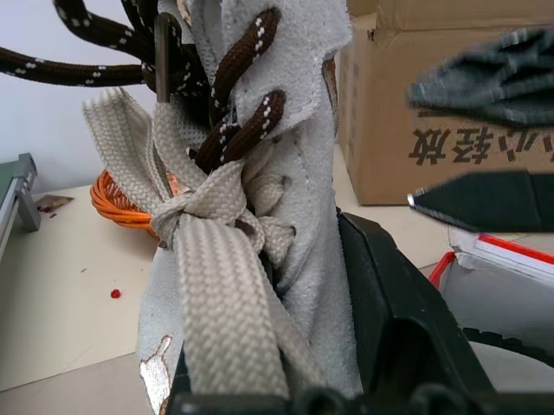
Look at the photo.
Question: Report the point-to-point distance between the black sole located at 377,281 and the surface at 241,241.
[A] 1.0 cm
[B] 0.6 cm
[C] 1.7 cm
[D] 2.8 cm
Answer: D

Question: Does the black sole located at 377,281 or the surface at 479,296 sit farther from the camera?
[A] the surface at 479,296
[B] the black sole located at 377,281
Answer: A

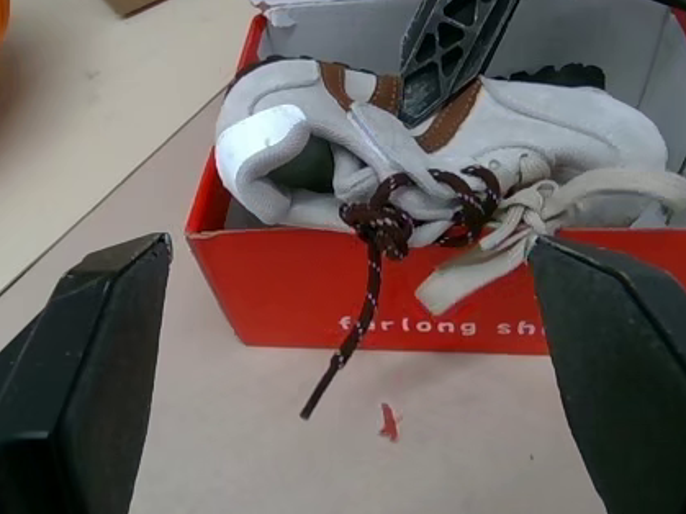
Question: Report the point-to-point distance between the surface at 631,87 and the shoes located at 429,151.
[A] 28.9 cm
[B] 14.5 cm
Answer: B

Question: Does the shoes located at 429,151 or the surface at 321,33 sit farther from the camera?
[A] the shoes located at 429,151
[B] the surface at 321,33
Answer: B

